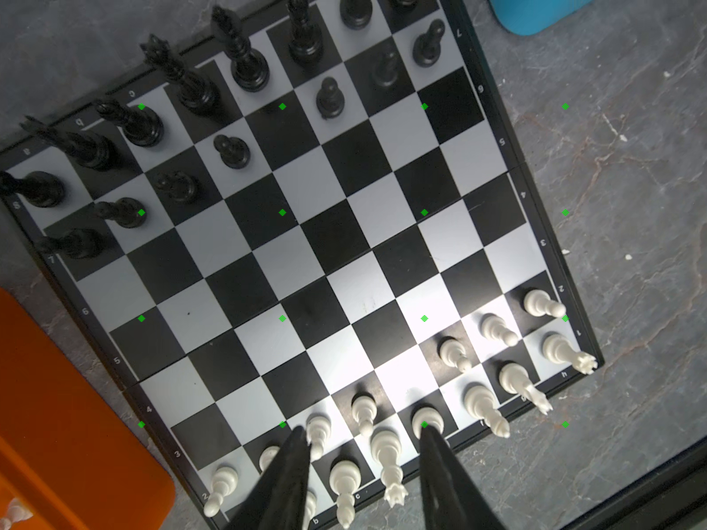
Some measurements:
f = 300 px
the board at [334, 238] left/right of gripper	Left
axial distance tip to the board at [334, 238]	0.11 m
